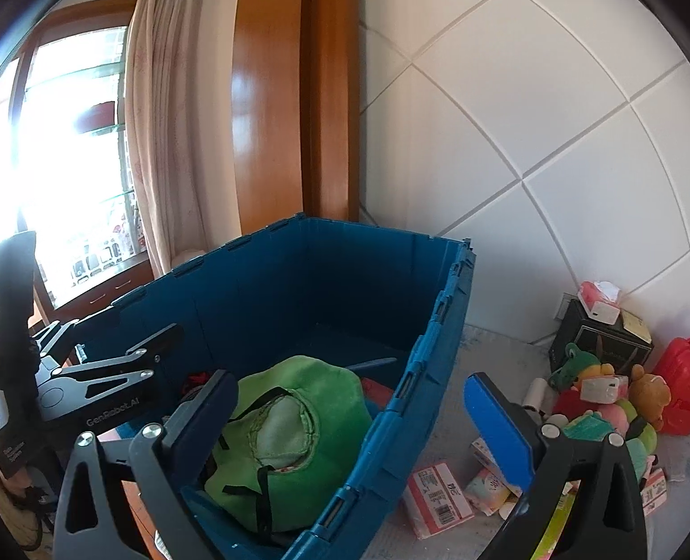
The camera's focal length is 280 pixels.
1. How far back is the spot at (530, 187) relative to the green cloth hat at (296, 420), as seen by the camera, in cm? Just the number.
27.2
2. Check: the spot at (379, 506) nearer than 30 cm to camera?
Yes
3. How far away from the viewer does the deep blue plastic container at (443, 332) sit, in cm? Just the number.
25.4
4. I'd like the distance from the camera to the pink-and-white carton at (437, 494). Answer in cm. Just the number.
29.0
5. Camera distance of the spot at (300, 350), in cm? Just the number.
65.8
